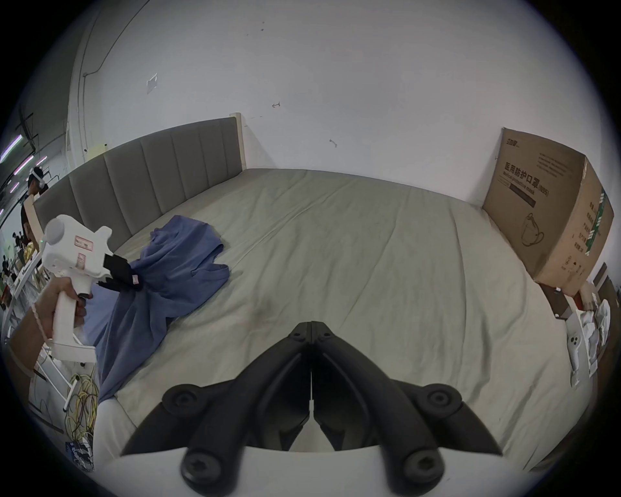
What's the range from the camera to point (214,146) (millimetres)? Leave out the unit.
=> 797
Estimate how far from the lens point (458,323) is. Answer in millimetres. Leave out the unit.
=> 255
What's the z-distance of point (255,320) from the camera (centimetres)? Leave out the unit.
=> 28.3
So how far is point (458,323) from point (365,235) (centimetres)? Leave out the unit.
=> 31.2
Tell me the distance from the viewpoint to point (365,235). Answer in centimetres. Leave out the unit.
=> 47.5
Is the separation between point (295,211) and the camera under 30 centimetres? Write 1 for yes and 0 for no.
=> 0
